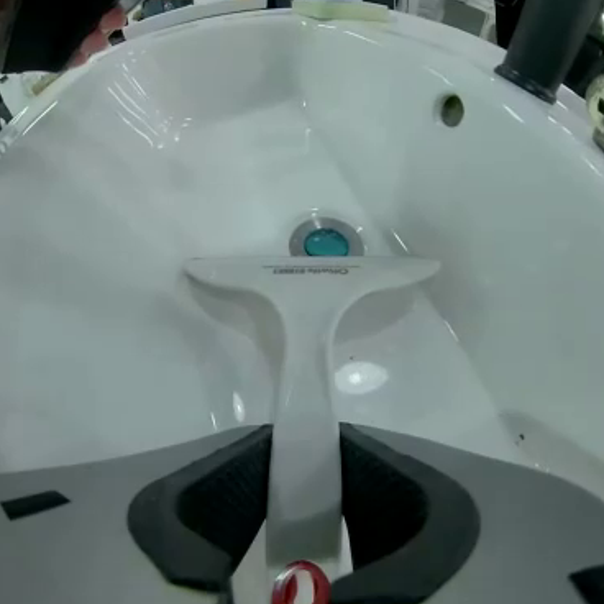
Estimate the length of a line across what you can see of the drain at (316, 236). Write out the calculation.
True span ≈ 5.3 cm
Edges: (292, 236), (358, 236)
Apparent span = 358 - 292 = 66 px
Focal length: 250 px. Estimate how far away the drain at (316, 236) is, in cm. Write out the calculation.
Distance = focal length * true span / apparent span = 250 * 5.3 / 66 = 20.1 cm
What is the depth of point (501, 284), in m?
0.121
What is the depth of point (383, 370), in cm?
15.6
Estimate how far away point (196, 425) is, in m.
0.142
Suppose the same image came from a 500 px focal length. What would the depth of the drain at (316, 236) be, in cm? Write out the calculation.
Distance = focal length * true span / apparent span = 500 * 5.3 / 66 = 40.2 cm
